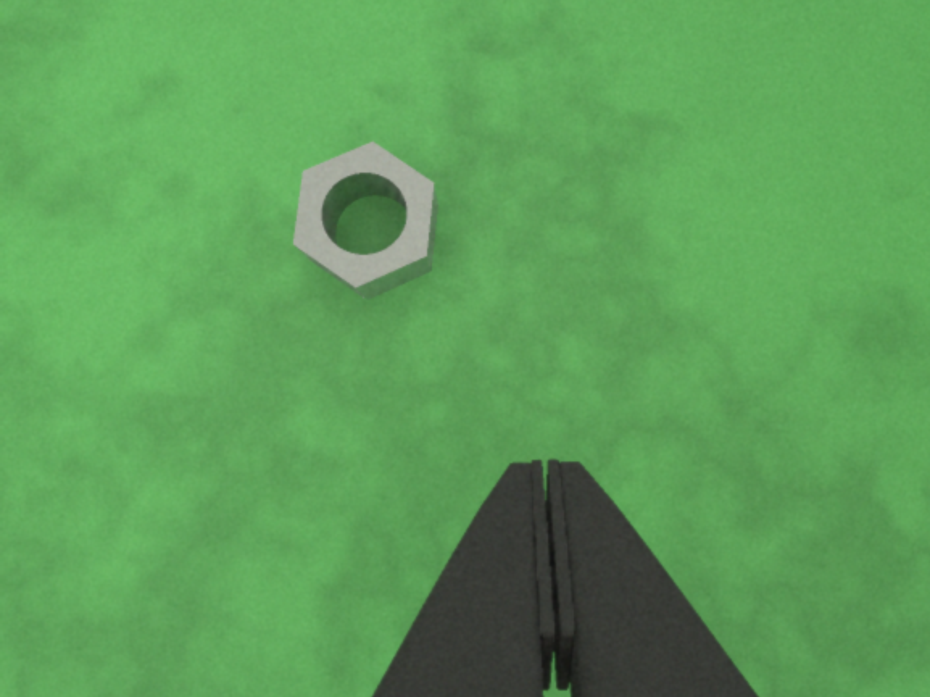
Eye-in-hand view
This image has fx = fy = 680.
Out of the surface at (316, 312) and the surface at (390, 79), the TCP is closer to the surface at (316, 312).
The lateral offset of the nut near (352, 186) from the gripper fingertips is 2 in left.
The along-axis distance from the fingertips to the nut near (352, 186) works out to 5 in.
